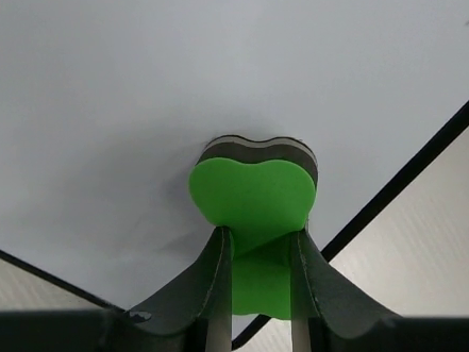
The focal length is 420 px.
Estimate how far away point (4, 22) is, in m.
0.142
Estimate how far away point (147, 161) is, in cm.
16.5
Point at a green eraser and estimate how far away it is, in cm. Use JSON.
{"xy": [253, 187], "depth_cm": 13.0}
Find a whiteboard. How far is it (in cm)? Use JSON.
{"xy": [95, 51], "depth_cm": 14.6}
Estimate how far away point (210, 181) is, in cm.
13.0
